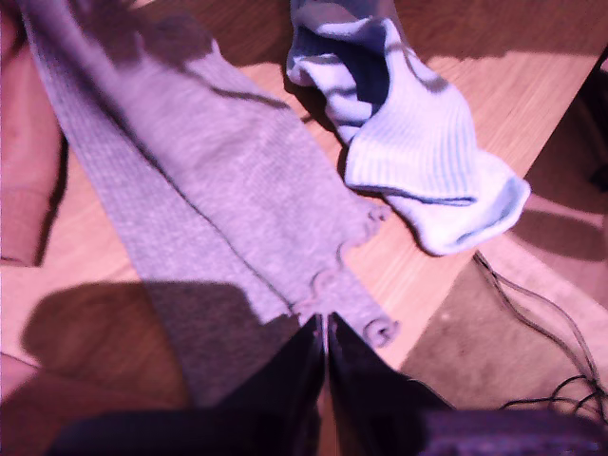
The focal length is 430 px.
depth of point (x=190, y=99)
Answer:
20.2 cm.
please estimate depth for point (x=532, y=328)
Answer:
109.0 cm.
So how far away from us is point (x=266, y=420) in this picture?
Answer:
6.3 cm.
Camera distance of point (x=387, y=357)?
Answer:
18.8 cm.
Let me know the depth of point (x=595, y=259).
Answer:
123.6 cm.
Measure point (x=266, y=420) to point (x=415, y=218), straight line.
Answer:
16.4 cm.
What's the z-distance of point (x=415, y=218) from the camera?
Answer:
21.2 cm.
Point (x=532, y=328) to point (x=595, y=259), how far?
Answer:
33.6 cm.
